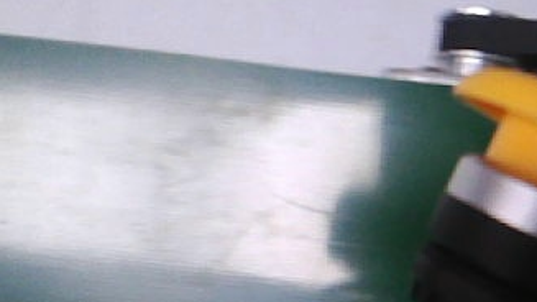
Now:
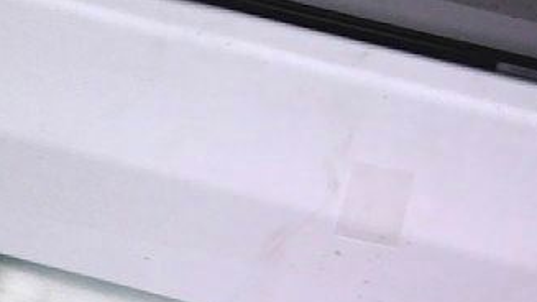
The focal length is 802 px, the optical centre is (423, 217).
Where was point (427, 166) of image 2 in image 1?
out of view
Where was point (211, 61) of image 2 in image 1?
out of view
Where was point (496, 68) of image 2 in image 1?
out of view
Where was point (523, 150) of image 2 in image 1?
out of view
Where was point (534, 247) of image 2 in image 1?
out of view
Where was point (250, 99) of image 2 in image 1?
out of view
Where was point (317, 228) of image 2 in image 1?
out of view
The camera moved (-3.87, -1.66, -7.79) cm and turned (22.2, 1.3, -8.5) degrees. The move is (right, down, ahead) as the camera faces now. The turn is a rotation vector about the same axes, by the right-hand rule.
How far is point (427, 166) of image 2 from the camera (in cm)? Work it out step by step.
In image 1: out of view, so can't triangulate
Estimated depth: about 38.7 cm
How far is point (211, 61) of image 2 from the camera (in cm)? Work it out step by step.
In image 1: out of view, so can't triangulate
Estimated depth: about 40.7 cm
